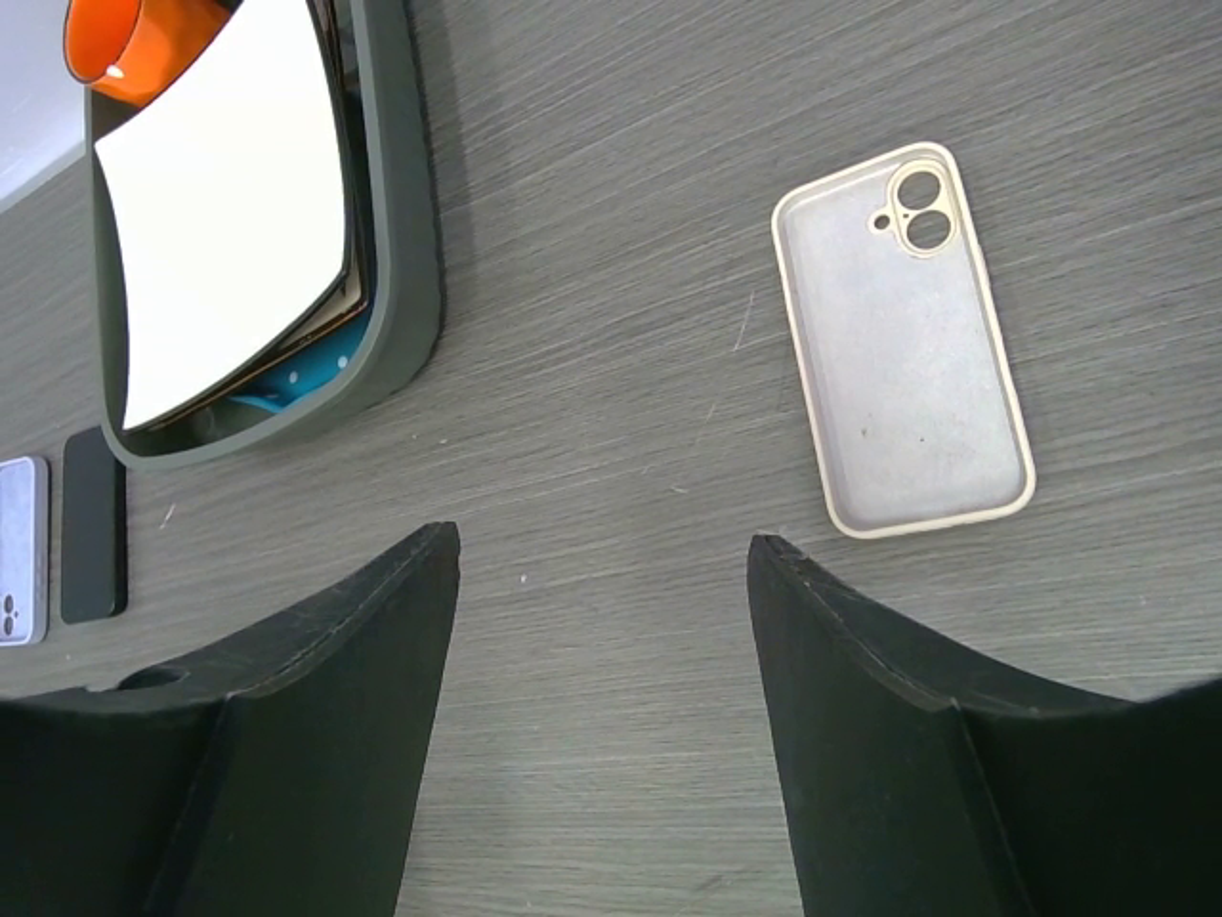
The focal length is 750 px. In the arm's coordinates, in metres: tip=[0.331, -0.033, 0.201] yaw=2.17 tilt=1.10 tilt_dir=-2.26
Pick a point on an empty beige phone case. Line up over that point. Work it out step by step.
Empty beige phone case: pixel (902, 344)
Going straight down, the gripper lands at: (820, 561)
Error right in the picture ~ 0.037 m
Error up in the picture ~ 0.086 m
Picture right, in the arm's axes = (cos(yaw), sin(yaw)) = (cos(2.17), sin(2.17)) = (-0.564, 0.826)
Picture up, in the arm's axes = (-sin(yaw), cos(yaw)) = (-0.826, -0.564)
Move = error right * picture right + error up * picture up = 0.037 * (-0.564, 0.826) + 0.086 * (-0.826, -0.564) = (-0.092, -0.018) m
Target = tip + move = (0.331, -0.033) + (-0.092, -0.018) = (0.239, -0.051) m
Length of the move = sqrt((-0.092)**2 + (-0.018)**2) = 0.094 m
Lined up before the move (within 0.02 m)? 0.094 >= 0.02, so no
